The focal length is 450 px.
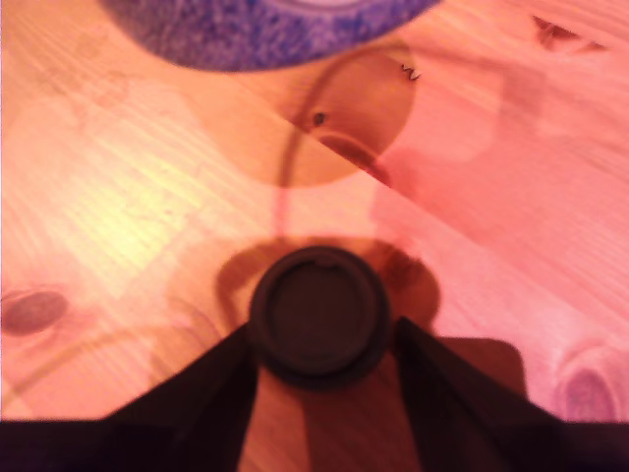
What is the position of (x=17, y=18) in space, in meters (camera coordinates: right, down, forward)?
(-0.155, -0.112, 0.228)

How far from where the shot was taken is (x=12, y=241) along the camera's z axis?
182 mm

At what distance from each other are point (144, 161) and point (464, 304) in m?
0.14

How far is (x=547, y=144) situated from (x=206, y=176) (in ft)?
0.42

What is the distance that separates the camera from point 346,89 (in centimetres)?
18.2

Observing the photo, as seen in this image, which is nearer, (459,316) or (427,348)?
(427,348)

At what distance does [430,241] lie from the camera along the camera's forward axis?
0.15m

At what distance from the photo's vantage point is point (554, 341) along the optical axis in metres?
0.14

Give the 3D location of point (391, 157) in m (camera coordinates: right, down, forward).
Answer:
(0.027, -0.029, 0.168)

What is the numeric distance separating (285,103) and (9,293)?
0.13 meters

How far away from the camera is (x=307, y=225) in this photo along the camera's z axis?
0.538 feet

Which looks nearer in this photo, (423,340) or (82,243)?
(423,340)

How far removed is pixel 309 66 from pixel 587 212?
0.12 metres

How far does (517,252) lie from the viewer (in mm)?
148

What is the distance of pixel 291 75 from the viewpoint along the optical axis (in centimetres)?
18.9

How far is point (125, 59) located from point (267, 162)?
9.1cm

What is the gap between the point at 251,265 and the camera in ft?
0.53

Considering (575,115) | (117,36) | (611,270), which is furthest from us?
(117,36)

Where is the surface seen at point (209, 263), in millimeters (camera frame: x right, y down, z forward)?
(-41, 10, 165)

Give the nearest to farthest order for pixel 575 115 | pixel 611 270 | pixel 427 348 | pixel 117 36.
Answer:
pixel 427 348 → pixel 611 270 → pixel 575 115 → pixel 117 36

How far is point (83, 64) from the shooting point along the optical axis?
20.9 centimetres

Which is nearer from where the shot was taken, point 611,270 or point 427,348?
point 427,348

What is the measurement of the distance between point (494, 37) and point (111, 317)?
18.2 cm
